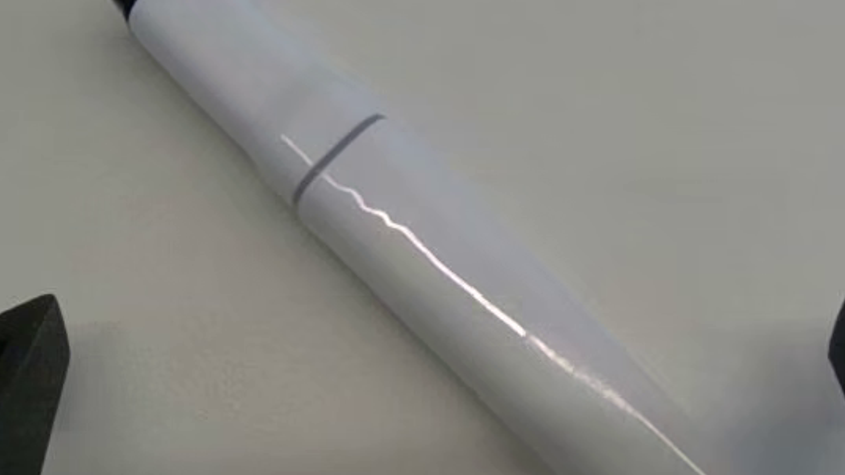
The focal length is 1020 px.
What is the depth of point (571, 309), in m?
0.121
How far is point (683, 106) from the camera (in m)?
0.135
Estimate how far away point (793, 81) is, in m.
0.136
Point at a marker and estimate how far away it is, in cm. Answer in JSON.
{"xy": [389, 206], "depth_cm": 12.0}
